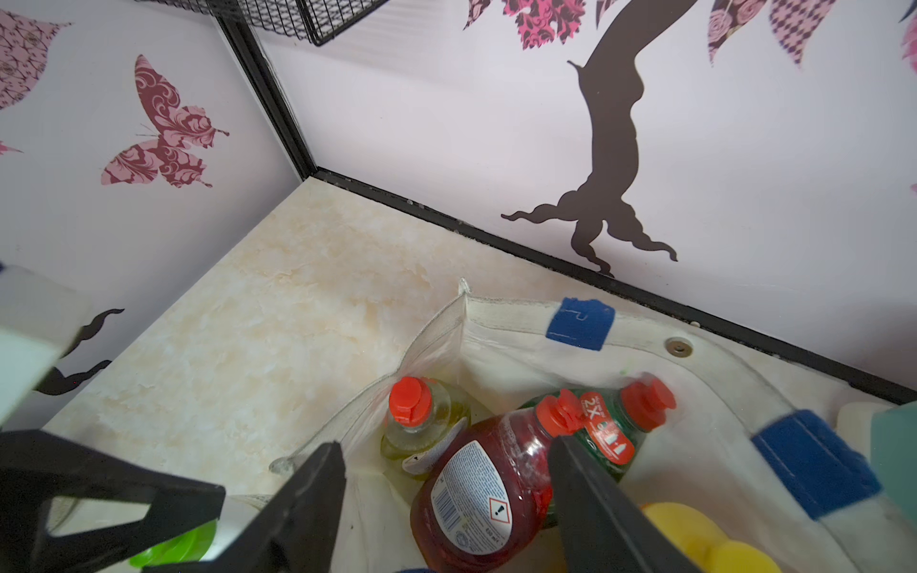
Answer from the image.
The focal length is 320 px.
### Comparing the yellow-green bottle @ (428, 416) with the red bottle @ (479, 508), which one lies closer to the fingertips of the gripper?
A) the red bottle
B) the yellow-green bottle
B

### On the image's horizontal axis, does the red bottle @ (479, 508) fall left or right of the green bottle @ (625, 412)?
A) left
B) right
A

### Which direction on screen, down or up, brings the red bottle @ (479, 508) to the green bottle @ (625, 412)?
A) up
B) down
A

